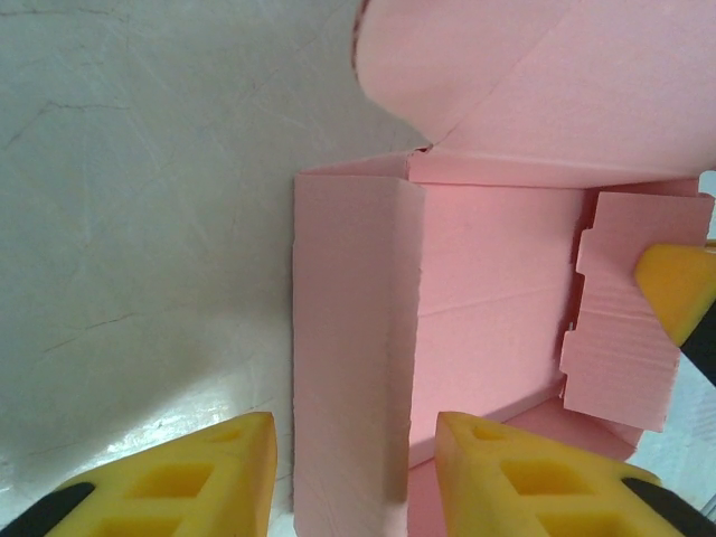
**Can you tell how far the surface at <542, 457> is from the camera in centimeters?**
7.0 cm.

**Can you tell how far the surface at <424, 414> is from the camera in centimeters?**
15.4 cm.

**Can you tell how far the surface at <170, 384> is from the camera in centimeters?**
9.9 cm.

**Can you tell how far the surface at <201, 233> is from the camera in centimeters?**
9.7 cm.

**Can you tell how far the surface at <519, 376> is from the camera in centimeters?**
18.7 cm.

**Can you tell how far the surface at <57, 460> is from the camera in centimeters?**
8.9 cm.

**Say the depth of the surface at <58, 271>. Answer in centimeters.**
8.2 cm.

**Based on this photo, what's the distance between the surface at <170, 384> and the surface at <201, 233> in centimeters?**
3.5 cm.

